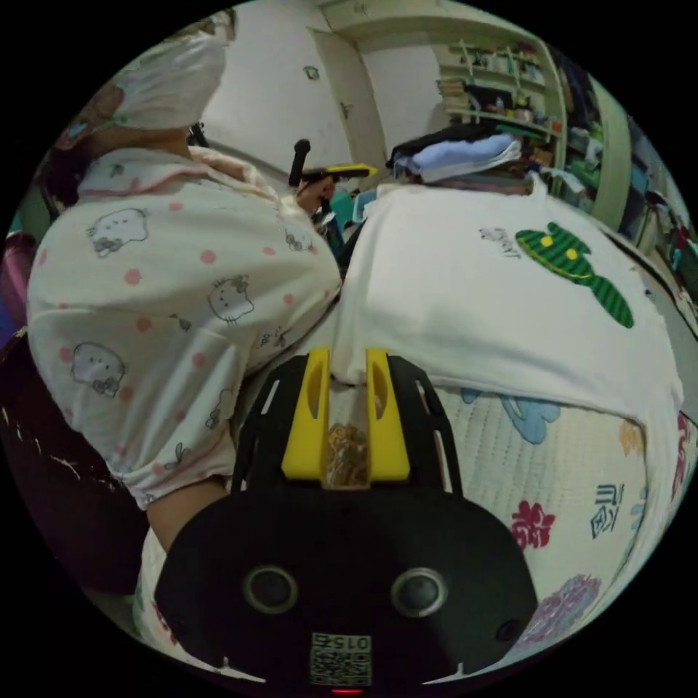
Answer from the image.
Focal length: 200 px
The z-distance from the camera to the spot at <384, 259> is 469 millimetres.
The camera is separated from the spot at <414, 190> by 740 millimetres.
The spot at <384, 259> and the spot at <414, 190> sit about 632 millimetres from each other.
